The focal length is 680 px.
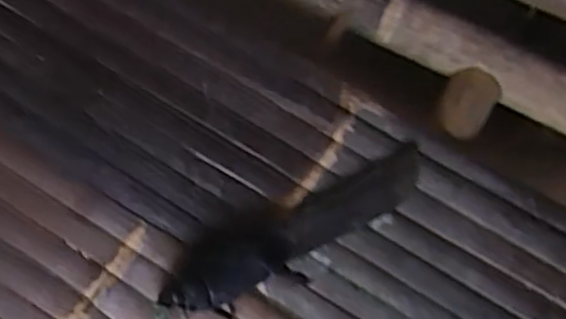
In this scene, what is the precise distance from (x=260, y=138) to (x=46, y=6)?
0.268m

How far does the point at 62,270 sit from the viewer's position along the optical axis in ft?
1.983

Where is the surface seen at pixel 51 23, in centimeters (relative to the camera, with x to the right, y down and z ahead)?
(-24.4, -14.4, 68.6)

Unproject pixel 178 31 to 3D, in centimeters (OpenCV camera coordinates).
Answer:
(-11.2, -13.6, 70.9)

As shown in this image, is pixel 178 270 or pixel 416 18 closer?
pixel 178 270

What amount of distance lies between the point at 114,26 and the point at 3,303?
307mm

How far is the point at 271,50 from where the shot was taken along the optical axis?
712 millimetres

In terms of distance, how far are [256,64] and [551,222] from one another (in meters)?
0.322

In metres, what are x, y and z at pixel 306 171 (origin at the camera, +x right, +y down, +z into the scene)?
(0.021, 0.011, 0.673)

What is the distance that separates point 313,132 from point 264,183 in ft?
0.238

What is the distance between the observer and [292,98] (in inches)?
27.47

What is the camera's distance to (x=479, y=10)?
30.53 inches

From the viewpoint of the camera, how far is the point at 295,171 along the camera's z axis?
67.2 cm

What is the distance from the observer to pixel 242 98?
68.9 centimetres

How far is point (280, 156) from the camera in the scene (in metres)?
0.675

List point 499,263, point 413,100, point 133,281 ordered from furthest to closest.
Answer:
1. point 413,100
2. point 499,263
3. point 133,281

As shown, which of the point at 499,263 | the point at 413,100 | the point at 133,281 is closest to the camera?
the point at 133,281

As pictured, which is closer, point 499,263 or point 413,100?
point 499,263

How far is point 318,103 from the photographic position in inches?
27.33

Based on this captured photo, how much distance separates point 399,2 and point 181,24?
22.8cm

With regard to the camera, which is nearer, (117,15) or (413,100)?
(117,15)

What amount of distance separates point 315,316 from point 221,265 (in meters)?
0.098

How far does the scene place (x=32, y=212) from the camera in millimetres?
613
